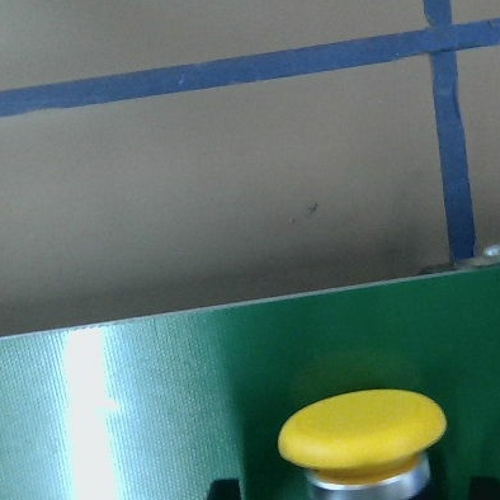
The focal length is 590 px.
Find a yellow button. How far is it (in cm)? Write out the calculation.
Position in the image: (362, 435)
Edges: (281, 453), (445, 420)
Span in pixels = sqrt((445 - 281)^2 + (453 - 420)^2) = 167 px
Physical span: about 4.2 cm
Distance = focal length * physical span / span in pixels = 590 * 4.2 / 167 = 14.8 cm
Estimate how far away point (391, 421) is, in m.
0.14
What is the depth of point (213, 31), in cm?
23.1
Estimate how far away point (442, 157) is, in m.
0.23
